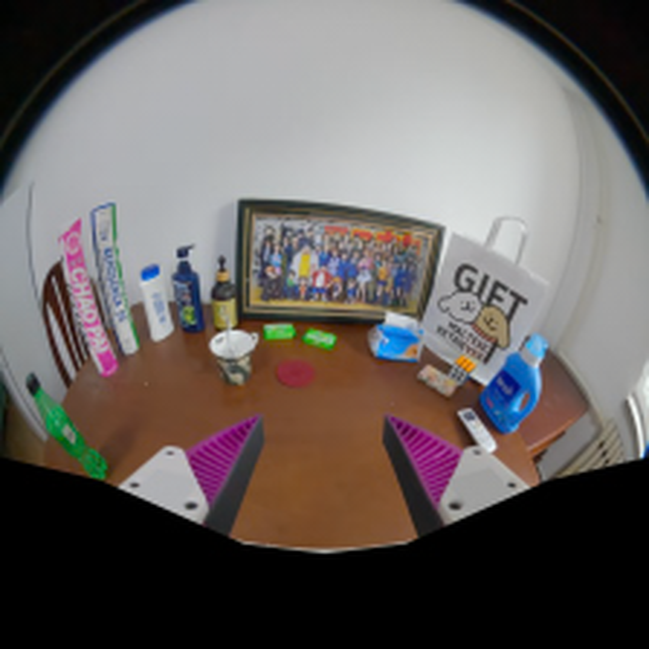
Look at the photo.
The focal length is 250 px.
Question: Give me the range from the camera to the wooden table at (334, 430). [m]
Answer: 0.477

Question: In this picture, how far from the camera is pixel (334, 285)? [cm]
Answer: 75.0

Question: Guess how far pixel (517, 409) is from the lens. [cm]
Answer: 45.9

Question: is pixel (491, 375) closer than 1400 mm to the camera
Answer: yes

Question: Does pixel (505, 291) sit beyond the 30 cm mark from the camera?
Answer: yes

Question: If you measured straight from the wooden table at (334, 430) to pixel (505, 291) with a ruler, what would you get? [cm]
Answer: 52.4

